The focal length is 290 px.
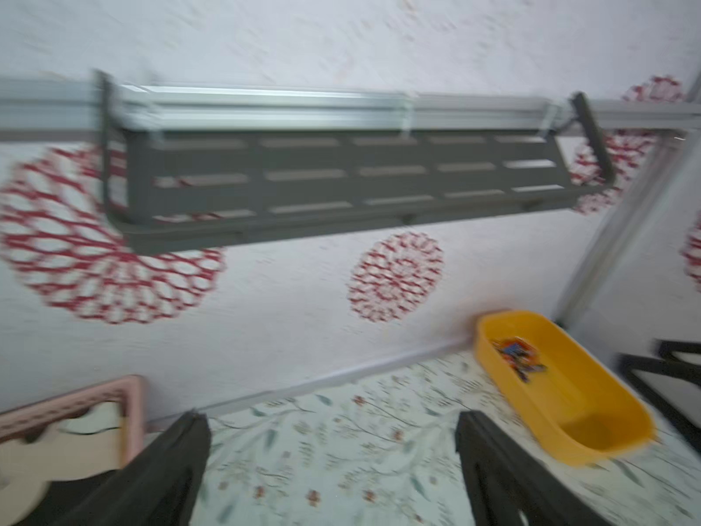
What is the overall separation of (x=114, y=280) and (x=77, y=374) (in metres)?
0.147

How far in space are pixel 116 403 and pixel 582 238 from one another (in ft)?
2.532

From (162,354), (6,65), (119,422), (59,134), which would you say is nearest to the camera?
(6,65)

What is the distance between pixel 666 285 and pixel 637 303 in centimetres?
5.6

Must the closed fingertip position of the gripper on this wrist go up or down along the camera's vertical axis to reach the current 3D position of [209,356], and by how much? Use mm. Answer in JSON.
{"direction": "down", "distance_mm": 75}

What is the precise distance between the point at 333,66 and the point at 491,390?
52.8 cm

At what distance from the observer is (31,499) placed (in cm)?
28.3

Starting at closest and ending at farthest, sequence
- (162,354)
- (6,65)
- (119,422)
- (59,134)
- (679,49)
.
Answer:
(6,65)
(59,134)
(119,422)
(162,354)
(679,49)

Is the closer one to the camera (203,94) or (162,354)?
(203,94)

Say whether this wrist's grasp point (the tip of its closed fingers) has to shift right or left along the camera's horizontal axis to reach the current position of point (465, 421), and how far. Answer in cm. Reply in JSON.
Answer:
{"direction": "right", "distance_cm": 3.7}

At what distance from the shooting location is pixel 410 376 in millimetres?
532

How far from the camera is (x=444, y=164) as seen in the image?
1.068ft

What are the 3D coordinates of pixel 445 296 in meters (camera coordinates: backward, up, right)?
(-0.525, -0.056, 0.165)

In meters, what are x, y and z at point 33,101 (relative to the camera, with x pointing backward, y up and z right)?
(-0.212, 0.115, -0.239)

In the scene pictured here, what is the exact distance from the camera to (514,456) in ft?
0.225

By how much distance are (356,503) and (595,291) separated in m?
0.622

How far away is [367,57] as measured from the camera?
11.38 inches

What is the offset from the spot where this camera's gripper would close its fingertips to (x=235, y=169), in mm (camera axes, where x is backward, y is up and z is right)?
(-159, 126, -98)

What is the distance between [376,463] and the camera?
1.362 ft

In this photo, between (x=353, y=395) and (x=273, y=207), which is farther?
(x=353, y=395)

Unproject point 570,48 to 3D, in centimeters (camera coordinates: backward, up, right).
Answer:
(-36.7, 24.6, 26.9)

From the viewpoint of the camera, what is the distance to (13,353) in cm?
31.9

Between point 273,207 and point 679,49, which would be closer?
point 273,207

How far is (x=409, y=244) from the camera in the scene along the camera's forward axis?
1.426 ft

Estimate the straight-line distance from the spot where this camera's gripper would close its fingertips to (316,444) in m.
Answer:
0.388

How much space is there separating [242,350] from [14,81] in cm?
34.9

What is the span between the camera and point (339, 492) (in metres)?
0.385
